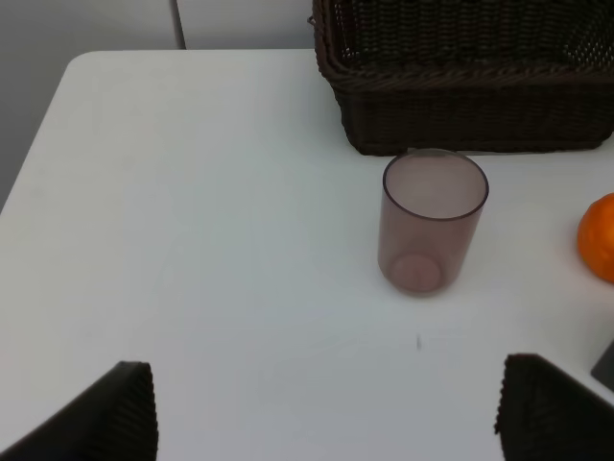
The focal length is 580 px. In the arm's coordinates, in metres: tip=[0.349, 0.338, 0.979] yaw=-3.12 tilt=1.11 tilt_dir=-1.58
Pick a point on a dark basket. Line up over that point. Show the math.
Dark basket: pixel (495, 76)
Spot straight below the gripper: below the picture
Offset right in the picture ≈ 0.150 m
Offset up in the picture ≈ 0.329 m
Picture right, in the arm's axes = (cos(yaw), sin(yaw)) = (cos(-3.12), sin(-3.12)) = (-1.000, -0.022)
Picture up, in the arm's axes = (-sin(yaw), cos(yaw)) = (0.022, -1.000)
Move = offset right × picture right + offset up × picture up = 0.150 × (-1.000, -0.022) + 0.329 × (0.022, -1.000) = (-0.143, -0.332) m
Goal = tip + move = (0.349, 0.338) + (-0.143, -0.332) = (0.206, 0.006) m
Length of the move = √((-0.143)² + (-0.332)²) = 0.361 m
Lined up before the move (within 0.02 m)? 0.361 ≥ 0.02, so no
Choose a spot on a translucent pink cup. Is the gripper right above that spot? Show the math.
Translucent pink cup: pixel (436, 189)
Spot straight below the gripper: below the picture
Offset right in the picture ≈ 0.096 m
Offset up in the picture ≈ 0.229 m
Picture right, in the arm's axes = (cos(yaw), sin(yaw)) = (cos(-3.12), sin(-3.12)) = (-1.000, -0.022)
Picture up, in the arm's axes = (-sin(yaw), cos(yaw)) = (0.022, -1.000)
Move = offset right × picture right + offset up × picture up = 0.096 × (-1.000, -0.022) + 0.229 × (0.022, -1.000) = (-0.091, -0.231) m
Goal = tip + move = (0.349, 0.338) + (-0.091, -0.231) = (0.258, 0.107) m
Length of the move = √((-0.091)² + (-0.231)²) = 0.248 m
Lined up (within 0.02 m)? 0.248 ≥ 0.02, so no
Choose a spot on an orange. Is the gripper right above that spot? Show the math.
Orange: pixel (596, 230)
Spot straight below the gripper: below the picture
Offset right in the picture ≈ 0.221 m
Offset up in the picture ≈ 0.224 m
Picture right, in the arm's axes = (cos(yaw), sin(yaw)) = (cos(-3.12), sin(-3.12)) = (-1.000, -0.022)
Picture up, in the arm's axes = (-sin(yaw), cos(yaw)) = (0.022, -1.000)
Move = offset right × picture right + offset up × picture up = 0.221 × (-1.000, -0.022) + 0.224 × (0.022, -1.000) = (-0.216, -0.229) m
Goal = tip + move = (0.349, 0.338) + (-0.216, -0.229) = (0.133, 0.109) m
Length of the move = √((-0.216)² + (-0.229)²) = 0.315 m
Lined up (within 0.02 m)? 0.315 ≥ 0.02, so no
